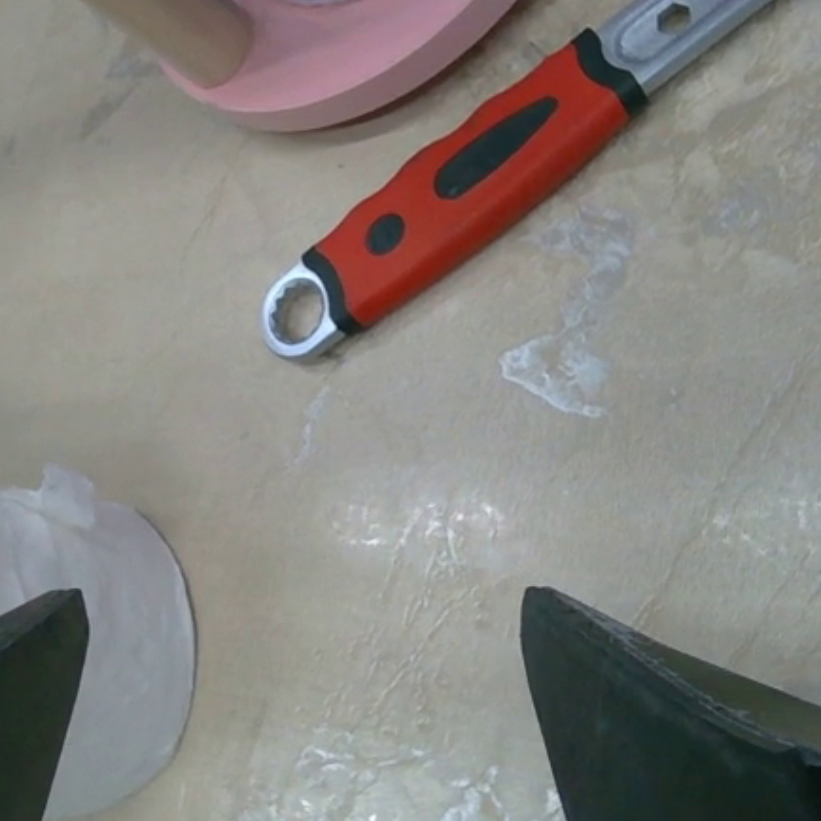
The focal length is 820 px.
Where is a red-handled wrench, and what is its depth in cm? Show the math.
Pixel: (470, 184)
Edge pixels: (552, 55), (610, 140)
Apparent size = √((610 - 552)² + (140 - 55)²) = 103 px
Real size ≈ 3.0 cm
Distance from the camera = focal length × real size / apparent size = 820 × 3.0 / 103 = 23.9 cm
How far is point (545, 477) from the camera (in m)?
0.225
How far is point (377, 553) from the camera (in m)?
0.250
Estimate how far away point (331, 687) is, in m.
0.249
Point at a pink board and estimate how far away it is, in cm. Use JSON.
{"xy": [343, 55], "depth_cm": 25.6}
